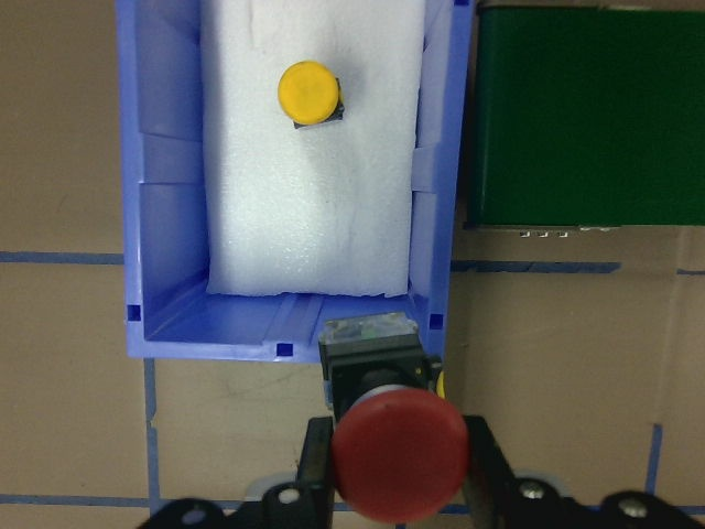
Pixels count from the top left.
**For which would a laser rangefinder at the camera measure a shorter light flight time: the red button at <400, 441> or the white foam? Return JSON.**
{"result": "the red button"}

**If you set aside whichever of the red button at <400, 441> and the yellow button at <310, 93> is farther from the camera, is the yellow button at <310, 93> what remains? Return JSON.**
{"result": "no"}

